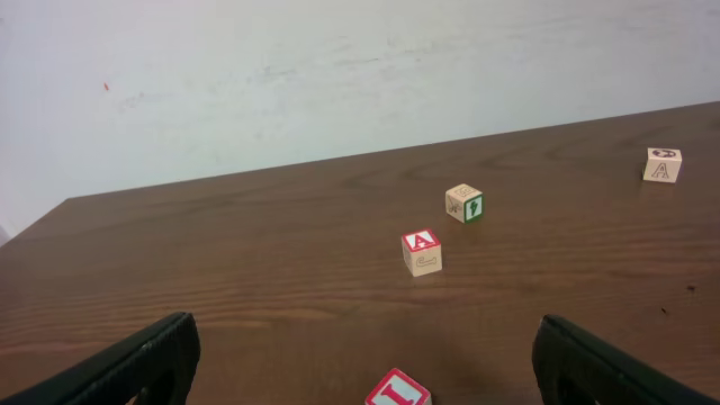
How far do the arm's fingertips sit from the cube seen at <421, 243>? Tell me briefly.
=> Roughly 10.0 inches.
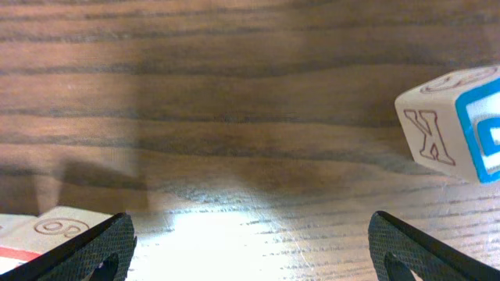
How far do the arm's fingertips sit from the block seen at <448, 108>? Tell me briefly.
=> Roughly 3.0 inches.
